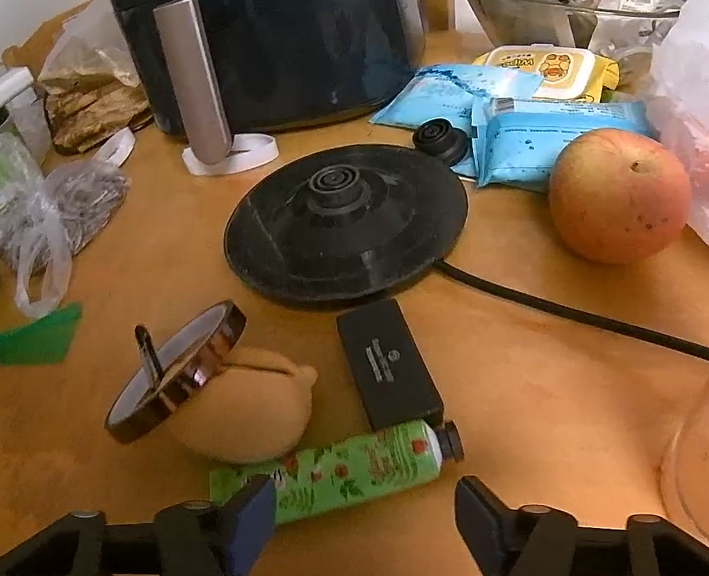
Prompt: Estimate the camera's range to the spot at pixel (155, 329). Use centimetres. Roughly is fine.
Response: From the lens, the spot at pixel (155, 329) is about 29 cm away.

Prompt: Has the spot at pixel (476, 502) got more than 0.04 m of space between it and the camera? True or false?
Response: True

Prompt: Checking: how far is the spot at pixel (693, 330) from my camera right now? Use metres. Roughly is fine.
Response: The spot at pixel (693, 330) appears at a camera distance of 0.22 m.

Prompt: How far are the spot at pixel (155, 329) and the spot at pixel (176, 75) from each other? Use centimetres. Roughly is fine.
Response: Measured in 3D, the distance from the spot at pixel (155, 329) to the spot at pixel (176, 75) is 19 cm.

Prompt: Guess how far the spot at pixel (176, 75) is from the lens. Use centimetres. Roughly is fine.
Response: Measured from the camera, the spot at pixel (176, 75) is 33 cm away.

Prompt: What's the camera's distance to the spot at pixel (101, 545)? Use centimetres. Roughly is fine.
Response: Along the camera's viewing axis, the spot at pixel (101, 545) is 7 cm out.

